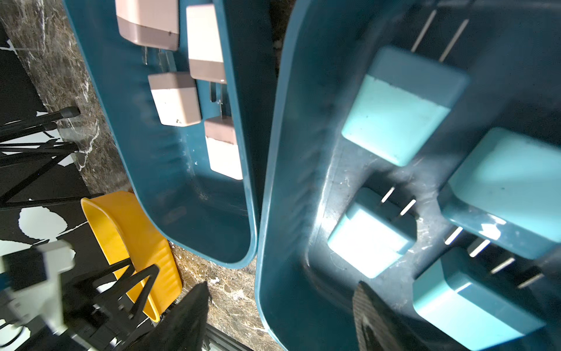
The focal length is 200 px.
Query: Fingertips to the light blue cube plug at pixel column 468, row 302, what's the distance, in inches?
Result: Around 4.6 in, I'd say.
